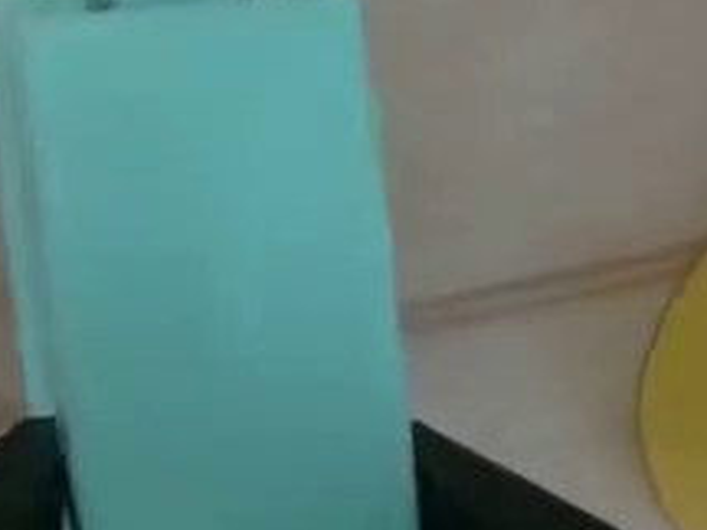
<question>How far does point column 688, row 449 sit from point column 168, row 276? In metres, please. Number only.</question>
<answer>0.087</answer>
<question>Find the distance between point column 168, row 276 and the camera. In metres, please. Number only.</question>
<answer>0.078</answer>
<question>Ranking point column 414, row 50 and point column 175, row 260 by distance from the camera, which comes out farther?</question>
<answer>point column 414, row 50</answer>
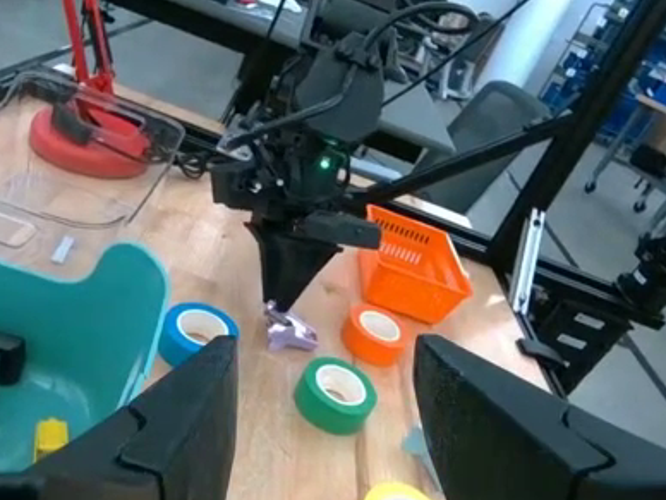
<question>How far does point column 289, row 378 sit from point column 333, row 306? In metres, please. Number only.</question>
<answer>0.136</answer>
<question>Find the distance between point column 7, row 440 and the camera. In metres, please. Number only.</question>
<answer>0.307</answer>
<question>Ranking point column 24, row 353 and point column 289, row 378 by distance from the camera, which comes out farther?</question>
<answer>point column 289, row 378</answer>
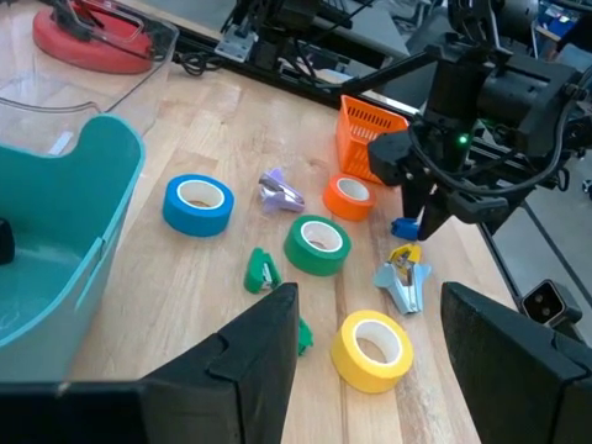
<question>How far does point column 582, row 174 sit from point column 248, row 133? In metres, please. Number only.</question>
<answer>4.328</answer>
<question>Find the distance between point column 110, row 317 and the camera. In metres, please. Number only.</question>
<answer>0.284</answer>
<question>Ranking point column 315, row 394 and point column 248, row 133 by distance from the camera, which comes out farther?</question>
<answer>point column 248, row 133</answer>
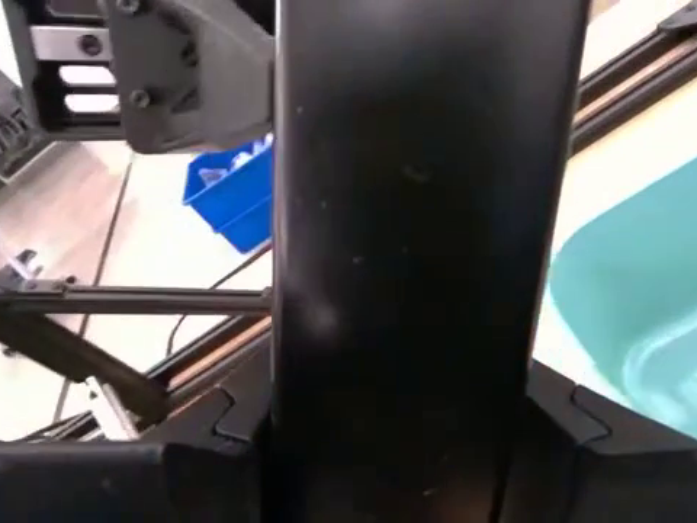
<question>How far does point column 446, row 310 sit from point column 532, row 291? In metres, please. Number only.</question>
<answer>0.012</answer>
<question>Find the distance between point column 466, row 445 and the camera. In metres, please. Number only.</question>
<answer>0.069</answer>
